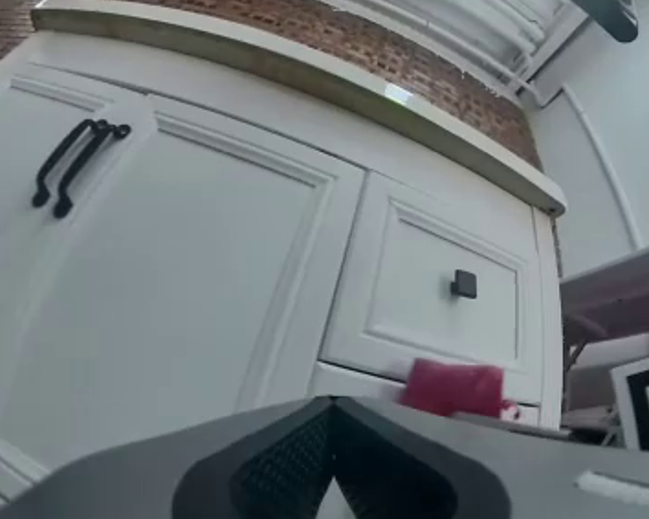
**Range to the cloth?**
18.5 centimeters

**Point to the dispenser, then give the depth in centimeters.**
no dispenser in this image

